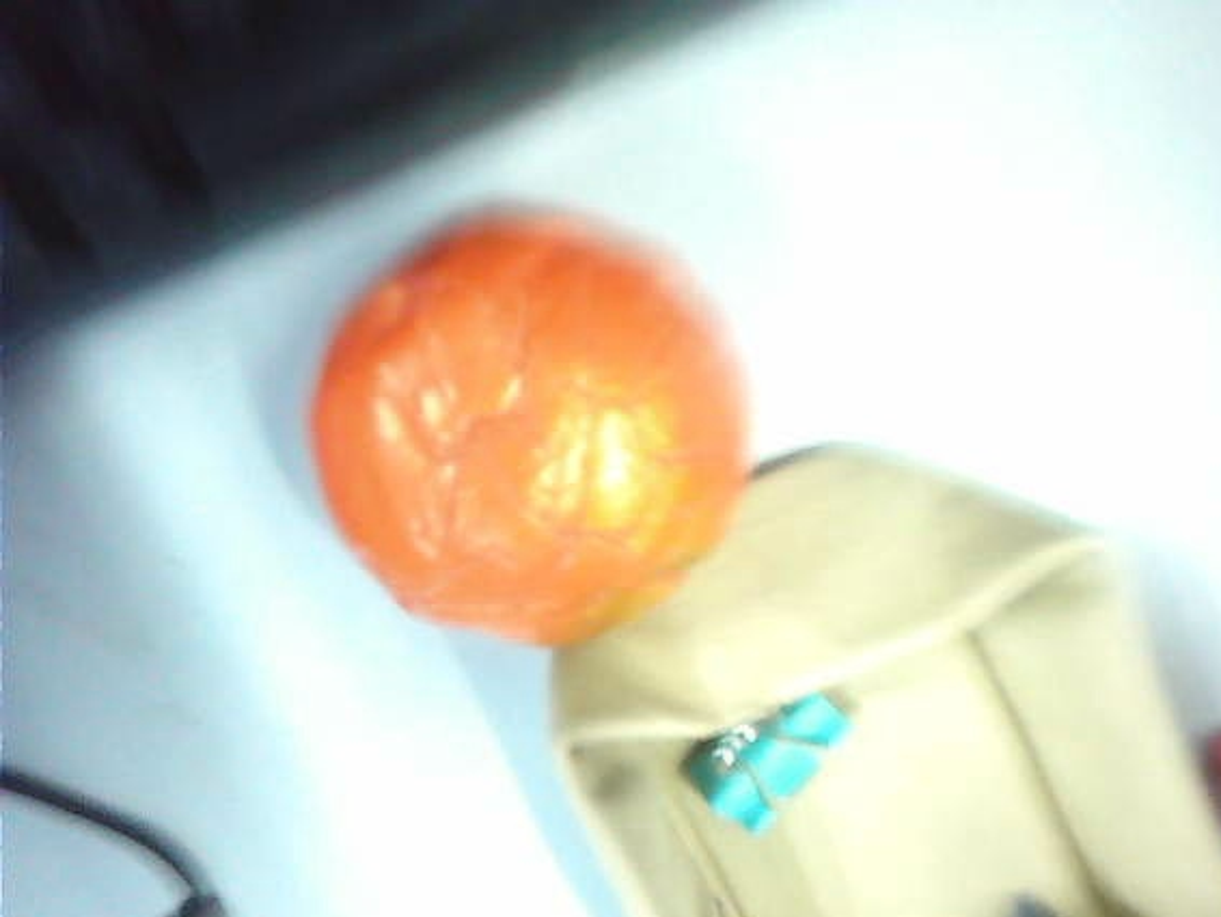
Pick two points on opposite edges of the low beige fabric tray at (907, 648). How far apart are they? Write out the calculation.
Physical size ~ 11.6 cm
Edges: (555, 742), (1185, 742)
Size in the image = 1185 - 555 = 630 px
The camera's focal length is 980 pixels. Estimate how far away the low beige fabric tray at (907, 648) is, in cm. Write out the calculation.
Depth = focal length * physical size / size in the image = 980 * 11.6 / 630 = 18.0 cm
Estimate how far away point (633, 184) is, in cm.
20.4
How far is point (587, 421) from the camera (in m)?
0.140
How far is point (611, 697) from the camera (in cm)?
18.0
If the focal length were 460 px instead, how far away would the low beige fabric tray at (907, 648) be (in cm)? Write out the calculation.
Depth = focal length * physical size / size in the image = 460 * 11.6 / 630 = 8.5 cm
